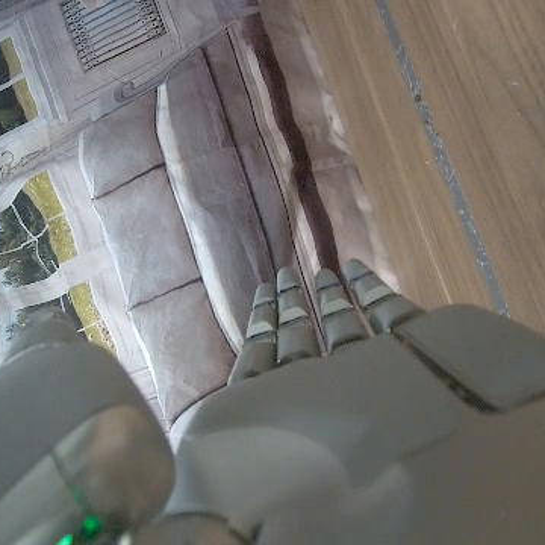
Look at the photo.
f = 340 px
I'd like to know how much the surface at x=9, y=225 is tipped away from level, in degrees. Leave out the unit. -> 72
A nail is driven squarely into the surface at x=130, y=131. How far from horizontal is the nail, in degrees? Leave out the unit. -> 0
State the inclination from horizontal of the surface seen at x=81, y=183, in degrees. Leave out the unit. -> 83
